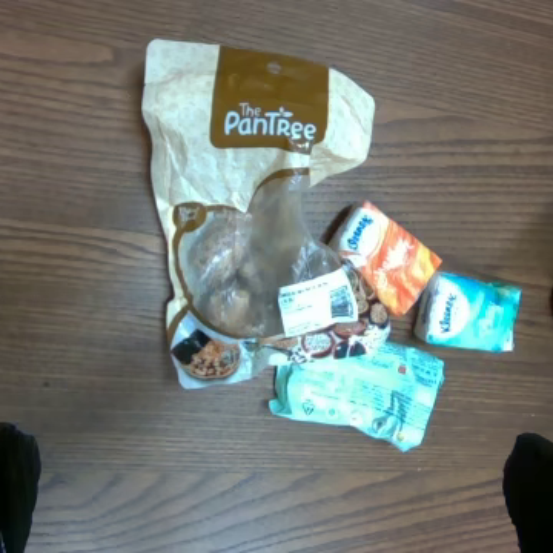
(1) For the next grasp on the light-green packet at (372, 392), shift left or shift right? Reply in plain English.
Solution: Right!
(2) For the next grasp on the orange packet at (395, 263), shift left or shift right? Reply in plain English.
Solution: Right!
(3) What advance is still needed to bring the fingertips level with the orange packet at (395, 263)? Reply in plain English.
Solution: Around 0.249 m forward.
(4) Determine the axial distance between the fingertips and the light-green packet at (372, 392). Reply in plain English.
Solution: Estimated 0.205 m.
